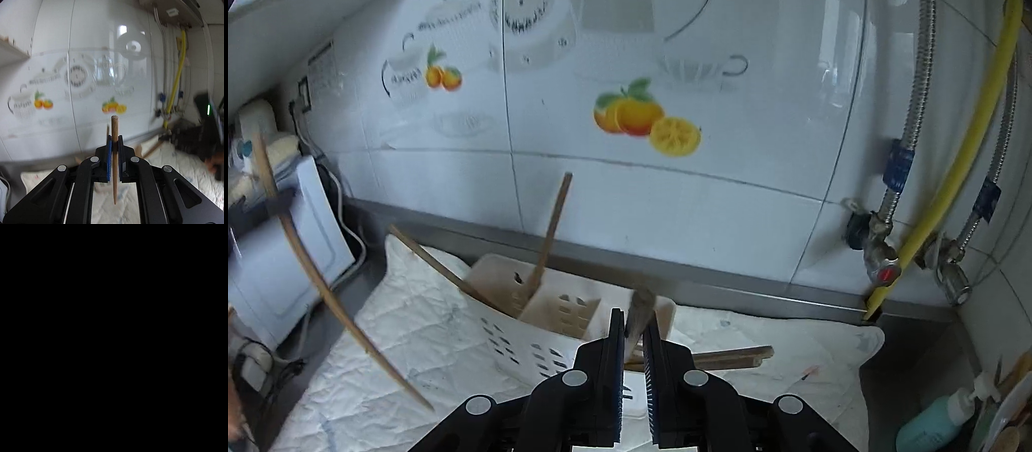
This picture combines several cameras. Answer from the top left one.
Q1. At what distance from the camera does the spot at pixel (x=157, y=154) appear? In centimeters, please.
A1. around 47.9 centimeters

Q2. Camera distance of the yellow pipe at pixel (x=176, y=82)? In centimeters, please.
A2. around 41.7 centimeters

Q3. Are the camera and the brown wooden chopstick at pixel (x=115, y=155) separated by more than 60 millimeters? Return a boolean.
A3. true

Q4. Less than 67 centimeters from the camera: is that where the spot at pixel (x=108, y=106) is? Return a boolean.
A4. true

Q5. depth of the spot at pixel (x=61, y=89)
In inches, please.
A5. around 11.5 inches

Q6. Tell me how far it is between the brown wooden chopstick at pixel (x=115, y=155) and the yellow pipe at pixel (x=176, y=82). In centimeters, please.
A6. around 46.4 centimeters

